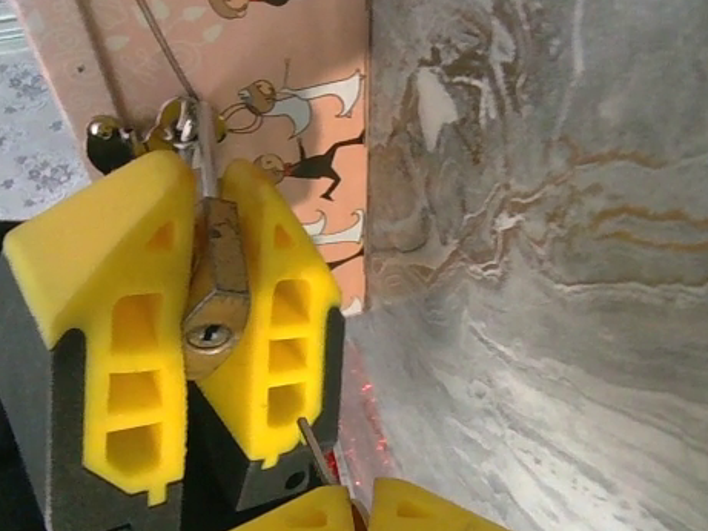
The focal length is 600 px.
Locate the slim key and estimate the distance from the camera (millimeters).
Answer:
(318,448), 133 millimeters

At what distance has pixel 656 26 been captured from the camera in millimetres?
70

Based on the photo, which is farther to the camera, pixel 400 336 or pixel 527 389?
pixel 400 336

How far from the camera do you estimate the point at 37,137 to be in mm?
696

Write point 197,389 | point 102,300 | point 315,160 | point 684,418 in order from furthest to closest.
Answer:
point 315,160 → point 197,389 → point 102,300 → point 684,418

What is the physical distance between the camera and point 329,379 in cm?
14.2

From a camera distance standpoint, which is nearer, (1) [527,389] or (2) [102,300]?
(2) [102,300]

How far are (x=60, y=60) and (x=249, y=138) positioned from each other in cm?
5.2

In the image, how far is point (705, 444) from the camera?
3.04 inches

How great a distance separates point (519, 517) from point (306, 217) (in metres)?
0.12

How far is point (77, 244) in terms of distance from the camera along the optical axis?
0.11 m

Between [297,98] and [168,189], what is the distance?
0.07 meters

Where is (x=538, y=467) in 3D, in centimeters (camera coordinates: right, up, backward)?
(4.0, -4.4, -12.9)

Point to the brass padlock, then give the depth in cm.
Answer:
(212,318), 11.7 cm

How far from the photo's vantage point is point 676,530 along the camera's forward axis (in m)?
0.09

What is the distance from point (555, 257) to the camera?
0.10 m

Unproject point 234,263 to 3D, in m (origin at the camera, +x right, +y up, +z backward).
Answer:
(-0.024, 0.000, -0.119)

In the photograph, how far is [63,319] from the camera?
100mm
